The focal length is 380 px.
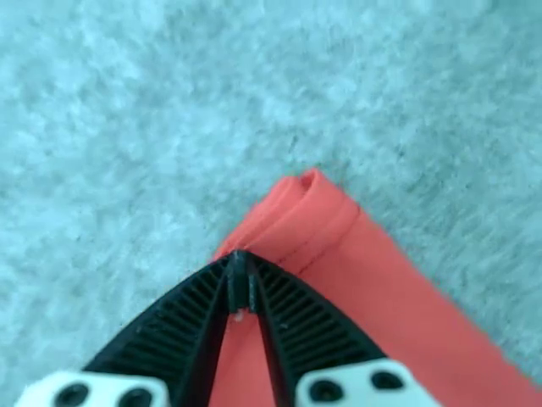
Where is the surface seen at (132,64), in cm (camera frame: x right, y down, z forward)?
(-3.5, -3.6, 10.4)

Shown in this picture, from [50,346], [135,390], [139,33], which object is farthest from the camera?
[50,346]

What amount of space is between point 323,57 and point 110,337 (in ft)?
0.355

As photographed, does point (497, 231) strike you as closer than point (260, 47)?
No

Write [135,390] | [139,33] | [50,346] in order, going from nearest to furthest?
[135,390] < [139,33] < [50,346]

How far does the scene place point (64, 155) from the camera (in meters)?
0.109

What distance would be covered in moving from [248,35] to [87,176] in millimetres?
60

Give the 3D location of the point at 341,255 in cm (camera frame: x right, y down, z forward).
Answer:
(2.5, 1.8, 12.3)

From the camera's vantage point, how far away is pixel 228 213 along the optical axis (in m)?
0.118

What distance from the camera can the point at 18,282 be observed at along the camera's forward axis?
11.7 centimetres

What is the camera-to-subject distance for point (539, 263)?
133 millimetres

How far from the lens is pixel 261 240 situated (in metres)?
0.119

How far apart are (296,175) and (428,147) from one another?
42mm

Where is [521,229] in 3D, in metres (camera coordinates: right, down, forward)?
(0.087, 0.010, 0.129)

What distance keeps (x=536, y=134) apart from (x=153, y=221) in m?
0.122

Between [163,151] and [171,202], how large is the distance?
1.5cm

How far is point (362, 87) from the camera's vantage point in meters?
0.112

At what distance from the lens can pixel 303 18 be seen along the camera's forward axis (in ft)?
0.345

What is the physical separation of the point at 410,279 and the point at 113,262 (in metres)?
0.095

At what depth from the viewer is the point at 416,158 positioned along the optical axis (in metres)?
0.119

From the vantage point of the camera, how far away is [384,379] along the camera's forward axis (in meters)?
0.077

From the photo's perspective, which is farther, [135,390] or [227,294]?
[227,294]

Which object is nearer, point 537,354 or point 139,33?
point 139,33
